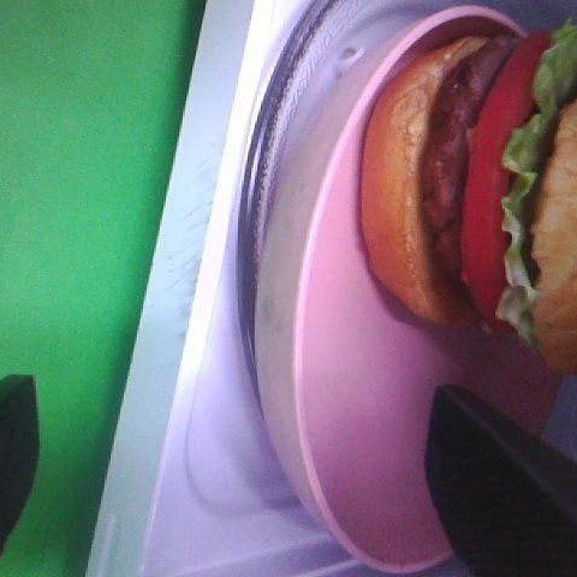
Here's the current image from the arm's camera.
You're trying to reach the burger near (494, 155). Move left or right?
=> right
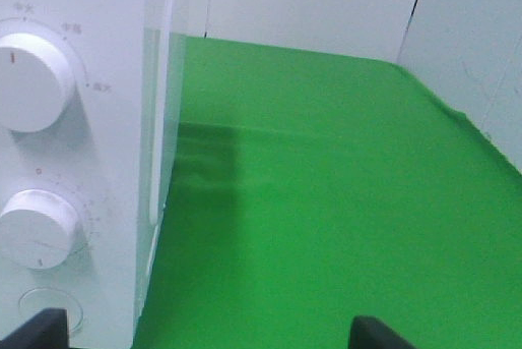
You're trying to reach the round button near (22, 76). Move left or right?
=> left
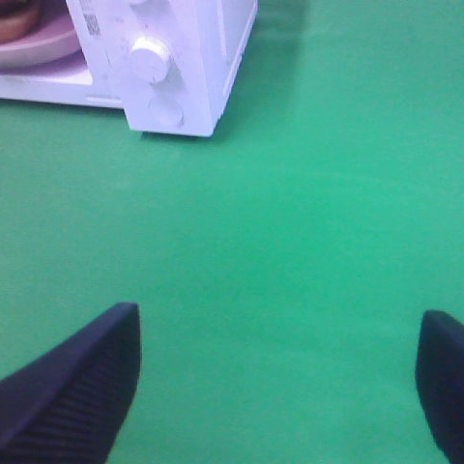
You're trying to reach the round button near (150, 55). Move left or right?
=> left
